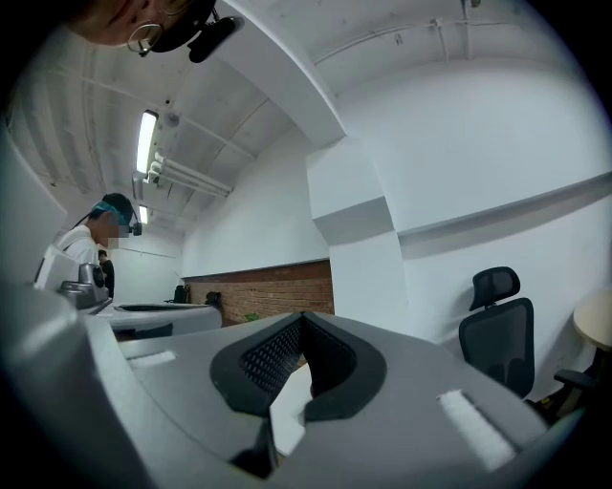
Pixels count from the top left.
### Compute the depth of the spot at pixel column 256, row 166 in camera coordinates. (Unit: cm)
Around 189 centimeters.

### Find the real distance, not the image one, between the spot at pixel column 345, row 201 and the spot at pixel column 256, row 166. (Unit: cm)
Around 172 centimeters.

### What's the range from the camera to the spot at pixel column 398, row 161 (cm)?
Around 76 centimeters.

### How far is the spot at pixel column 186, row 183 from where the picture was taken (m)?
Around 1.85 meters.

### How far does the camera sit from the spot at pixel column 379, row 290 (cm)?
Around 69 centimeters.

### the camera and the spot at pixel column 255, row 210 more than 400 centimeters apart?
No.

